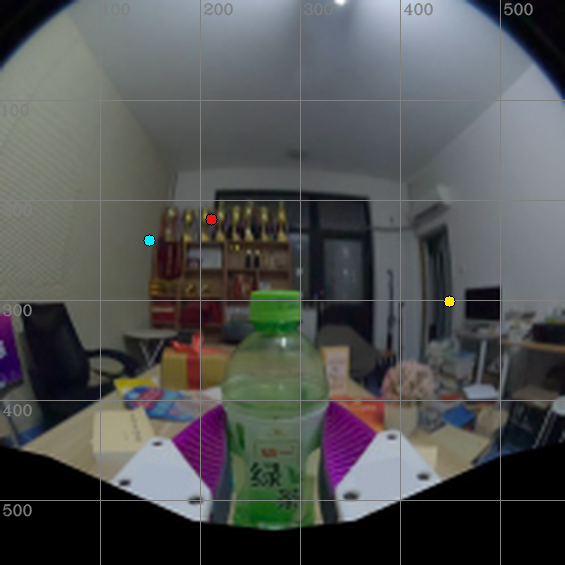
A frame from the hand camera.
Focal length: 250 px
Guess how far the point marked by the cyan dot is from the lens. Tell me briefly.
The depth is 2.77 m.
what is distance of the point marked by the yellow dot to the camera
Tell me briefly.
It's roughly 2.85 m from the lens.
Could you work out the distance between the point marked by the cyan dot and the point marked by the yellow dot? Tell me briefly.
roughly 3.91 m
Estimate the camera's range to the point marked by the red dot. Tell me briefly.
It's 3.20 m away.
